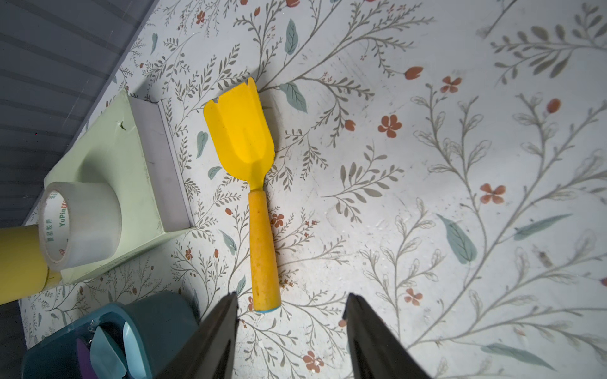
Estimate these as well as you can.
Q1. From the tips of the fingers, how far forward along the approach axis is the yellow shovel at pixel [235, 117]? Report lengths in centimeters. Number only.
A1. 16.1

Q2. Sideways and up-down adjustment to point the claw at the yellow shovel? Report lengths in centimeters. Number only. Count right and down as positive.
A2. (-6.2, -4.9)

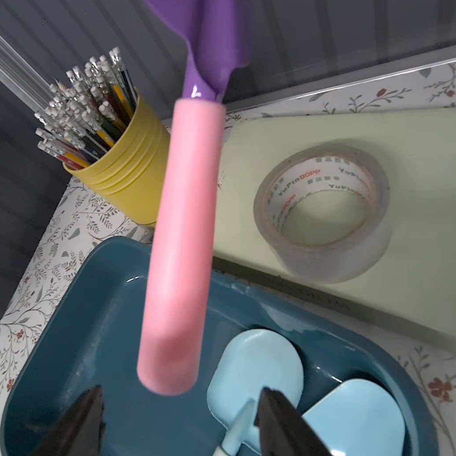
Q3. From the tips of the fingers, how far forward along the approach axis is the yellow pencil cup? Report lengths in centimeters. Number only.
A3. 24.5

Q4. Sideways and up-down adjustment to point the claw at the pale handle at pixel [183, 240]? Report lengths in centimeters. Number only. Count right and down as positive.
A4. (-0.1, -4.4)

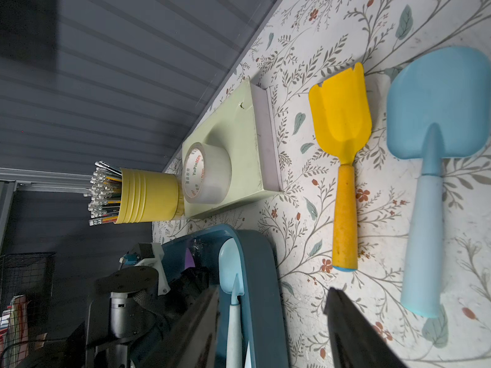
Q5. From the tips of the fingers, how far forward along the approach axis is the yellow pencil cup? Report lengths in centimeters. Number only.
A5. 32.7

Q6. Sideways and up-down adjustment to point the claw at the light blue shovel at pixel [440, 92]? Report lengths in centimeters. Number only. Positive means right and down.
A6. (13.8, -7.3)

